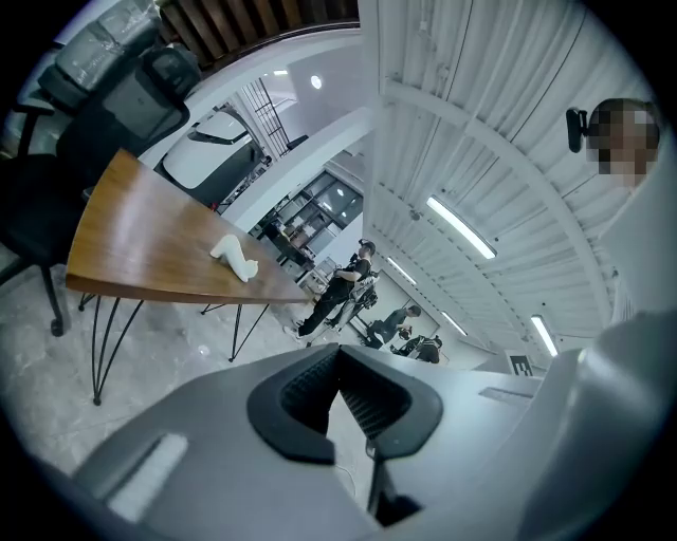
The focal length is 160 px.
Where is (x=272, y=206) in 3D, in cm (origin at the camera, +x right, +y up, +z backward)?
(-67.0, 62.0, -147.8)

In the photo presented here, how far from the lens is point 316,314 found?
2162 mm

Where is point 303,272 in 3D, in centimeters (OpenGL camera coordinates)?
(-62.5, -7.0, -272.1)

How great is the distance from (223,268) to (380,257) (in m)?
4.810

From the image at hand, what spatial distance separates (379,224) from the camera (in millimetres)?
4188

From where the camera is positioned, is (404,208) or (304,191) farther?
(304,191)

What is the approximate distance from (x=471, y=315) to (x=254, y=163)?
18.710 feet

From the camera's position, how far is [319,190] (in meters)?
7.721

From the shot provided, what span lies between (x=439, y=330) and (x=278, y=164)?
5.377 m

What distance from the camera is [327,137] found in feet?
4.459

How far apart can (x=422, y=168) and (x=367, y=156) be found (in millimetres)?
899

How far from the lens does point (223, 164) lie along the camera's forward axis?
114.7cm

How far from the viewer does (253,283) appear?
503 mm

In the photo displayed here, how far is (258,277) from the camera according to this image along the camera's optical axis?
23.01 inches

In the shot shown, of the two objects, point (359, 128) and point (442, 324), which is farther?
point (442, 324)

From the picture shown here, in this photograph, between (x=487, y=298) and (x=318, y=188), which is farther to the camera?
(x=318, y=188)

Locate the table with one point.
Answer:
(138, 243)

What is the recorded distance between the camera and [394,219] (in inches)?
136.75
